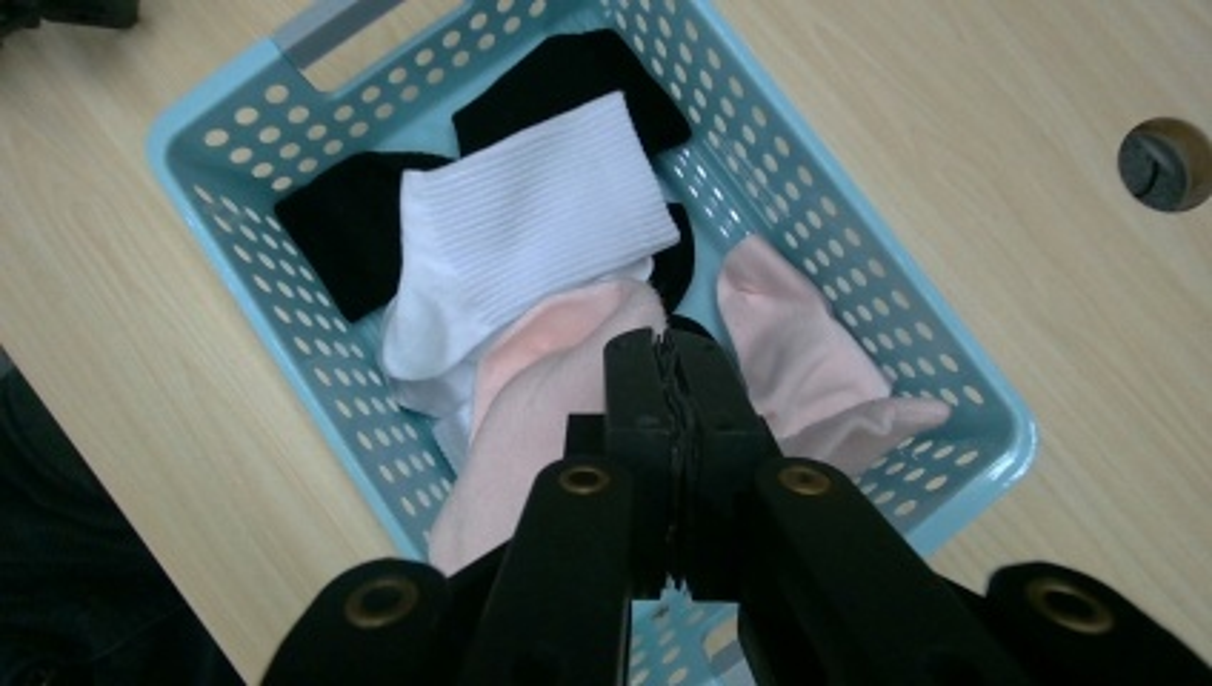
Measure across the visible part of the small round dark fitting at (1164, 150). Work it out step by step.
True size ≈ 4.7 cm
Opposite edges: (1164, 118), (1164, 210)
Apparent size = 210 - 118 = 92 px
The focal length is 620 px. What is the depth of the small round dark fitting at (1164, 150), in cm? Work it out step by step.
Distance from the camera = focal length · true size / apparent size = 620 · 4.7 / 92 = 31.7 cm
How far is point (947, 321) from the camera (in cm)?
22.3
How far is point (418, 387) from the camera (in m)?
0.288
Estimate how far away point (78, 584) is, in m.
0.355
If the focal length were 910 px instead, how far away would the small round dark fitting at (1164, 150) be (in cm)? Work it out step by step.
Distance from the camera = focal length · true size / apparent size = 910 · 4.7 / 92 = 46.5 cm
